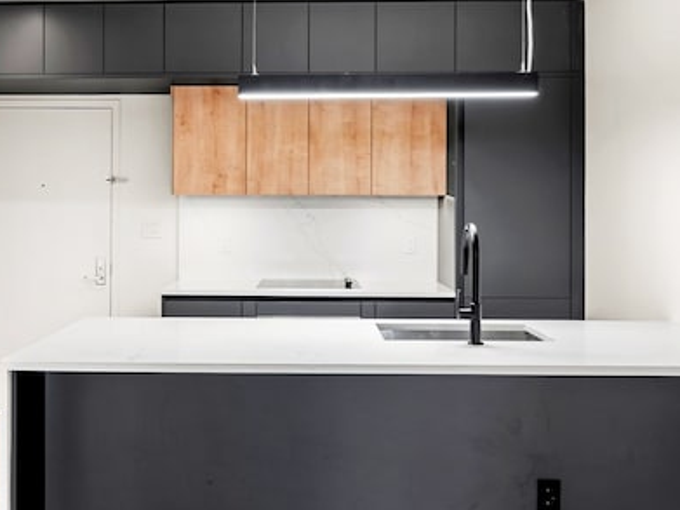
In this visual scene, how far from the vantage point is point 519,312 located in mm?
4445

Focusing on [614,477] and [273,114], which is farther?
[273,114]

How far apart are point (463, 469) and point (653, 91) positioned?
187 centimetres

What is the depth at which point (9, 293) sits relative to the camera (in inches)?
199

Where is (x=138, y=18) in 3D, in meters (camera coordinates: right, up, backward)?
(-1.12, 1.31, -4.31)

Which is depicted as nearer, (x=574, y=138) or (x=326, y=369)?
(x=326, y=369)

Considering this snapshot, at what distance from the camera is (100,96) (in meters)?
4.95

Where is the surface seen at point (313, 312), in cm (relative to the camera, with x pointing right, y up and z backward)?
(-14, -31, -434)

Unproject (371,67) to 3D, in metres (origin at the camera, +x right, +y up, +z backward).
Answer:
(0.17, 1.03, -4.36)

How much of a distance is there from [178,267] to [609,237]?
2.56 metres

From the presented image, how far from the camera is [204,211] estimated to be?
5009 millimetres

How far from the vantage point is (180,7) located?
170 inches

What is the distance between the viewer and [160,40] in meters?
4.32

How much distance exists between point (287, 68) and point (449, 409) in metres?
2.36

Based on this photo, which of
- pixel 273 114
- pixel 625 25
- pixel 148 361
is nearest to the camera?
pixel 148 361

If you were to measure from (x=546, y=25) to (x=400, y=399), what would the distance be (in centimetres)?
262

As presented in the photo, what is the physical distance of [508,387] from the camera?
8.77 ft

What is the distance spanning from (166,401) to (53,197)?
283cm

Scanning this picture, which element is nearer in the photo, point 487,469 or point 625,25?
point 487,469

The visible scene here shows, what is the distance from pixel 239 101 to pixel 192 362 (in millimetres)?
2534

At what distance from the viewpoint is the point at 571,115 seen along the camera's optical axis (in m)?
4.43

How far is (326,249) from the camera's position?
5028mm

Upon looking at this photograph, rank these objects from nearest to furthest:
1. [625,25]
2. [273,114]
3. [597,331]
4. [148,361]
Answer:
[148,361], [597,331], [625,25], [273,114]
